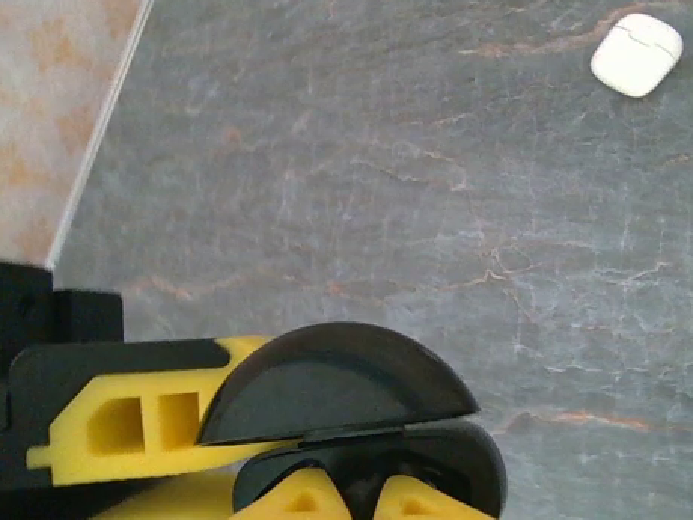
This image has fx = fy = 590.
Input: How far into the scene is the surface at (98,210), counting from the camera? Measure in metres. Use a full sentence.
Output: The estimated depth of the surface at (98,210) from the camera is 0.616 metres.
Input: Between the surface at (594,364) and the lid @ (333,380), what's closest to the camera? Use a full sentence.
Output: Looking at the surface at (594,364) and the lid @ (333,380), what sits nearer the lens is the lid @ (333,380).
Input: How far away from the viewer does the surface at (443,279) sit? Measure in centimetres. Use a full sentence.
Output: The surface at (443,279) lies at roughly 41.6 centimetres from the camera.
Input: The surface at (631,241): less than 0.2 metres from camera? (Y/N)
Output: N
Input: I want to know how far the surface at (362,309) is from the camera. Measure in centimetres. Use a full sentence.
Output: From the lens, the surface at (362,309) is about 44.5 centimetres away.
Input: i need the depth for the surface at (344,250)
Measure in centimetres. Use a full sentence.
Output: From where the picture was taken, the surface at (344,250) is about 46.1 centimetres away.
